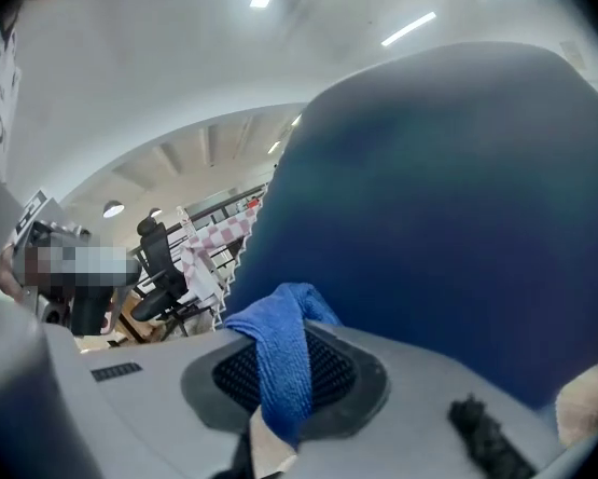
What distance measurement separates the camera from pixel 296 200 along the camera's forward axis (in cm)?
10.5

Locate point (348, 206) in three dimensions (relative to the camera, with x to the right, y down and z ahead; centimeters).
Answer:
(2.8, -1.9, 8.9)

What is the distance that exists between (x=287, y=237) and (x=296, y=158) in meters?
0.058

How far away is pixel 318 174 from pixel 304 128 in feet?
0.141

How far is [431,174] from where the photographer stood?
6.4cm

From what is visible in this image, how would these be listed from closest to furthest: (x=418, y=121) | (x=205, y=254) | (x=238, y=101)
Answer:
(x=418, y=121) → (x=205, y=254) → (x=238, y=101)

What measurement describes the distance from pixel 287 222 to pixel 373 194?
0.183 feet

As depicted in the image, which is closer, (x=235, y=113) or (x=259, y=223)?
(x=259, y=223)

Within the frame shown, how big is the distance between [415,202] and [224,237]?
3.670 ft

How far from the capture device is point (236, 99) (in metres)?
1.896

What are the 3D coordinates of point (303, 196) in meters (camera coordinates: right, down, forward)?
(0.003, -0.028, 0.103)

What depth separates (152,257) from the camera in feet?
4.098

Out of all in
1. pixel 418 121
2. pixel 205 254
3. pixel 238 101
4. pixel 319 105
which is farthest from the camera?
pixel 238 101

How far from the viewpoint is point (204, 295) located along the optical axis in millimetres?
978

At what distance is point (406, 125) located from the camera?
0.221 ft

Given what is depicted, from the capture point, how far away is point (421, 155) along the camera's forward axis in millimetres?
65

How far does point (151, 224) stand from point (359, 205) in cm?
182.7

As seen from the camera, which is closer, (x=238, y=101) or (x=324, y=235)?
(x=324, y=235)

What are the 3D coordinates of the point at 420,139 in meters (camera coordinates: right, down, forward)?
(0.063, -0.051, 0.064)

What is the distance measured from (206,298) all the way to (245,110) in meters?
2.572

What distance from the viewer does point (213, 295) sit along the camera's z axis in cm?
106.6

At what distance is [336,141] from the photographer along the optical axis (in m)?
0.092

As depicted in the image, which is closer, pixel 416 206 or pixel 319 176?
pixel 416 206
